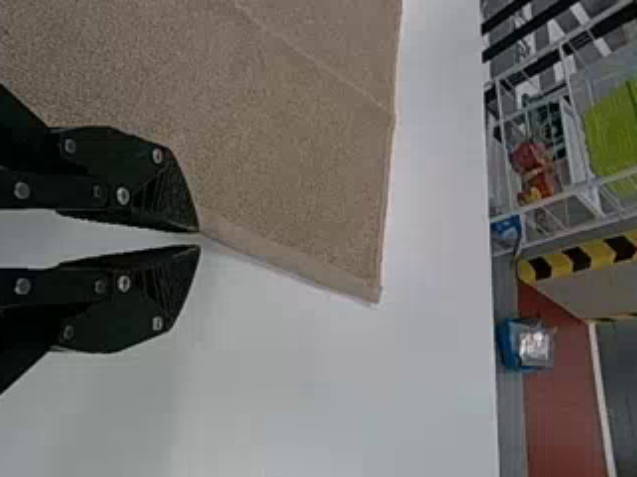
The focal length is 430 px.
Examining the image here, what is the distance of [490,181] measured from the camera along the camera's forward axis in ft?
6.606

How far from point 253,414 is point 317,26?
349 mm

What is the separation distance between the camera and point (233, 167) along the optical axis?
1.005 ft

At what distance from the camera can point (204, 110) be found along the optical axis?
1.001 feet

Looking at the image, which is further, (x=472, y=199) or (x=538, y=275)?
(x=538, y=275)

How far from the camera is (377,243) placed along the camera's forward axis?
0.377 m

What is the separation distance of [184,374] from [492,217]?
151.3cm

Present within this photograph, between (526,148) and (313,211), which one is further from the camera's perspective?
(526,148)

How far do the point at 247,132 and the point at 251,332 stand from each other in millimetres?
147

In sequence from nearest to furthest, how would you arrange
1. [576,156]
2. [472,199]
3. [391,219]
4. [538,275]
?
1. [391,219]
2. [472,199]
3. [576,156]
4. [538,275]

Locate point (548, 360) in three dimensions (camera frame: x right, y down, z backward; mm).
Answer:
(1035, 551, -1875)

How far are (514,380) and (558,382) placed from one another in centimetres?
44.6

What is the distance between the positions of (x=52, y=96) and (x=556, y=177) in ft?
5.673

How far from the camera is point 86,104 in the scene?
24.9 centimetres

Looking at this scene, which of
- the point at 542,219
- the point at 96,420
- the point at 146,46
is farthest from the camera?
the point at 542,219

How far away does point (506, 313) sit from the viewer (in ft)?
6.590

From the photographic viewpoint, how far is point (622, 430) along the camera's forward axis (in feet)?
8.115

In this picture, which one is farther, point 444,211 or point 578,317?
point 578,317

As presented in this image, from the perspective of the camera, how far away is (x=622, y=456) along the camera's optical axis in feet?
7.781

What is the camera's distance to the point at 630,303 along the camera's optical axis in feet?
7.248

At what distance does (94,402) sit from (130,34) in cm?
22.4

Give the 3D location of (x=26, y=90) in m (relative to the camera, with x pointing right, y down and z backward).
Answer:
(-0.150, -0.077, -0.231)

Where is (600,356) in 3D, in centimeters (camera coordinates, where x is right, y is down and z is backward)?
(176.0, 74.1, -257.8)
